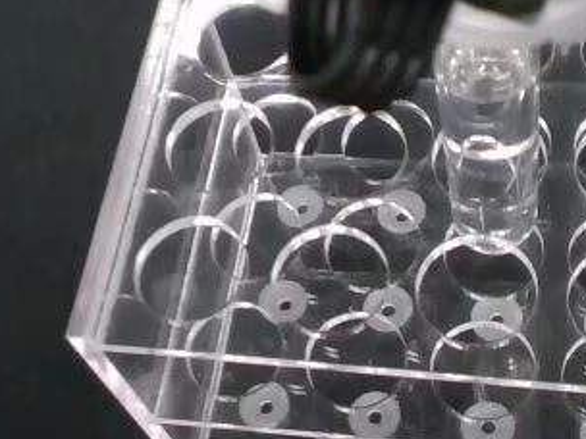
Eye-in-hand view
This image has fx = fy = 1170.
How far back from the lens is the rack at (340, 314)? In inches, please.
Around 10.1 inches.

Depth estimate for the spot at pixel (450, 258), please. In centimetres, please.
26.1 centimetres from the camera.

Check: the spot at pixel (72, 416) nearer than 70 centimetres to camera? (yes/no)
Yes.

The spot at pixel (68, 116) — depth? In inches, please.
I'd say 12.0 inches.

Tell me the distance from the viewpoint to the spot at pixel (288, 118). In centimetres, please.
About 27.9 centimetres.

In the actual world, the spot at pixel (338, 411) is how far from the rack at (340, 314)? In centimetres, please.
My estimate is 2.2 centimetres.

